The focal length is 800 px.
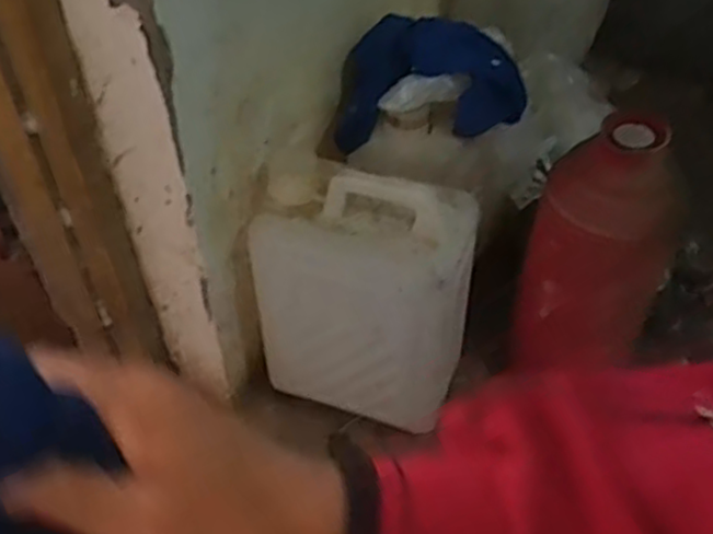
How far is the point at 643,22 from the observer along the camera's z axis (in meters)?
1.446

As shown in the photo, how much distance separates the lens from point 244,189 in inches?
33.56

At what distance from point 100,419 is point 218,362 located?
2.277 feet

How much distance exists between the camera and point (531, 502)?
28.5 centimetres

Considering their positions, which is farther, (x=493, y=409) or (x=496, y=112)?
(x=496, y=112)

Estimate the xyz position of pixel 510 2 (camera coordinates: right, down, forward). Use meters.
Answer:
(0.228, -0.390, 1.175)

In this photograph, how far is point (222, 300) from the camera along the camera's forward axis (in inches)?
36.12

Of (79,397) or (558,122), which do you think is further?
(558,122)

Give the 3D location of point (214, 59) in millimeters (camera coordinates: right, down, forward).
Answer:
(-130, -190, 732)

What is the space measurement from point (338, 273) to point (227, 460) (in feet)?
1.841

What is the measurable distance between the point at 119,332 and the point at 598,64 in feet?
3.589

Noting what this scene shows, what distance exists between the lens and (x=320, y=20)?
2.970ft

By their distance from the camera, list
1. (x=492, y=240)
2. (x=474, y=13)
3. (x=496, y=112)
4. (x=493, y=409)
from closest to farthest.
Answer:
(x=493, y=409), (x=496, y=112), (x=492, y=240), (x=474, y=13)

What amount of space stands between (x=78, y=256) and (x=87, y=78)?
0.675 feet

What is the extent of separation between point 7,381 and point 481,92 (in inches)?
29.98

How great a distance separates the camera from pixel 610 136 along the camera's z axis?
829mm

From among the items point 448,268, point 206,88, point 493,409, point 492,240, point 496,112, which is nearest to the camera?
point 493,409

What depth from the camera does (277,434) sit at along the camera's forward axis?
1012 millimetres

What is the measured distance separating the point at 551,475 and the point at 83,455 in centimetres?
16.1

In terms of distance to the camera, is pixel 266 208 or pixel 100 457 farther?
pixel 266 208

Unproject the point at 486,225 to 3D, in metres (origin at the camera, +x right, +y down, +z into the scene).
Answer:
(0.179, -0.057, 1.098)

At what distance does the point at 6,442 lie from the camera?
25.2cm

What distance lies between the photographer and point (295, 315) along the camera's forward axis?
3.011 ft
